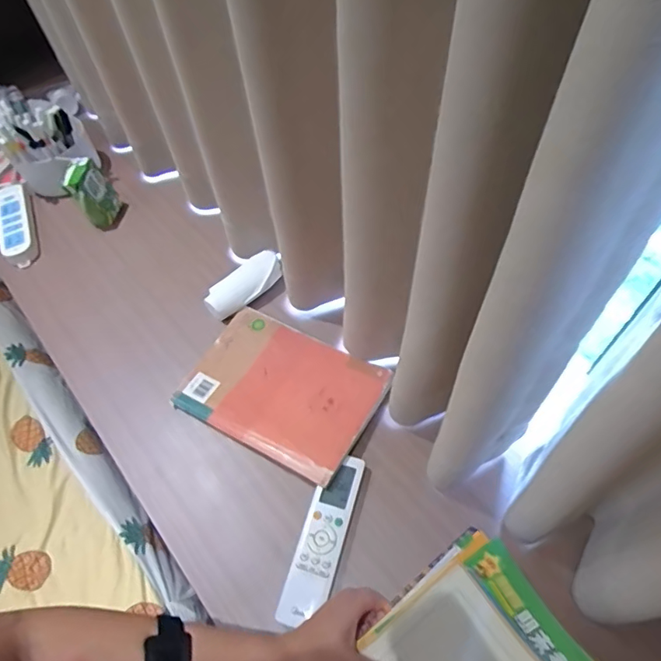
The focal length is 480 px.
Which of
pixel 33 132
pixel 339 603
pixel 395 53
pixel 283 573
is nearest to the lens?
pixel 395 53

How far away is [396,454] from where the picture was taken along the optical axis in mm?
630

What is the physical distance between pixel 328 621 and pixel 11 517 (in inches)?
34.10

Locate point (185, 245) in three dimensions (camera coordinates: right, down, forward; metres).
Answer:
(-0.342, -0.201, 1.136)

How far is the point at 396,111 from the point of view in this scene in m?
0.366

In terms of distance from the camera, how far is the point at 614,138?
211 mm

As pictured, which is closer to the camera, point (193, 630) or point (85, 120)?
point (193, 630)

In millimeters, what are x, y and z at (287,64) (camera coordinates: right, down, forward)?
(-43, -262, 475)

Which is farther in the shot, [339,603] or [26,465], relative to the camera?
[26,465]

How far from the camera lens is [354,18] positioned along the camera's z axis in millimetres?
314

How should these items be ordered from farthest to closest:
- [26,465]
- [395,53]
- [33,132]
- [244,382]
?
[26,465] → [33,132] → [244,382] → [395,53]

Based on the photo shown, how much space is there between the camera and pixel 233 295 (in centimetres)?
74.6

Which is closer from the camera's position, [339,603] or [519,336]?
[519,336]

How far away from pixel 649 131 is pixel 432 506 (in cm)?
48.5

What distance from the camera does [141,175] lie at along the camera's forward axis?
958 mm

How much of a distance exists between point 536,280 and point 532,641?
382mm

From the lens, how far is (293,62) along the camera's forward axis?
476 millimetres

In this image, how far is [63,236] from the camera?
1.034m

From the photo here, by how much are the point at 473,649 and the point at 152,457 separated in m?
0.494

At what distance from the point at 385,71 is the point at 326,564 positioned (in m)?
0.486

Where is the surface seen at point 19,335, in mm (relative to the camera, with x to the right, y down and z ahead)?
(-820, 13, 1270)

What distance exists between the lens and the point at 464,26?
0.798 feet

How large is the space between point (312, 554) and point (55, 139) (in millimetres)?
810
